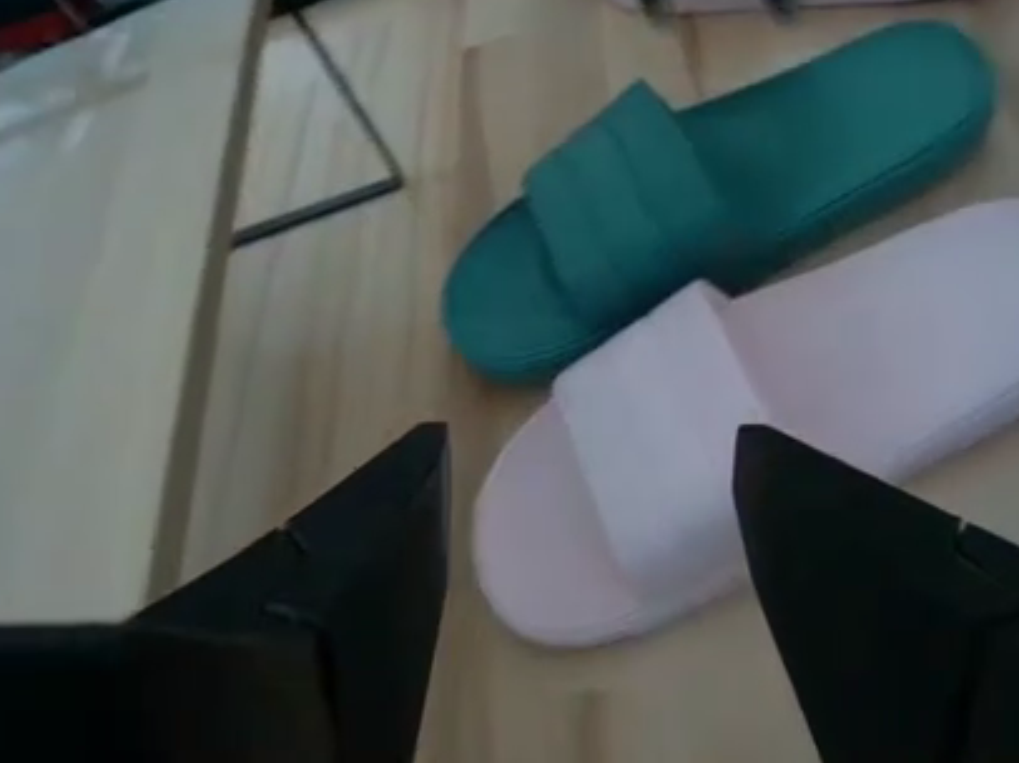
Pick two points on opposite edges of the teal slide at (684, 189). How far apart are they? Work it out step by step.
Physical size ≈ 25.7 cm
Edge pixels: (445, 297), (983, 55)
Size in pixels = √((983 − 445)² + (297 − 55)²) = 590 px
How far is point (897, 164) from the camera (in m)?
0.338
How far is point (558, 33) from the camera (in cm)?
50.8
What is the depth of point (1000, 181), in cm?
34.6
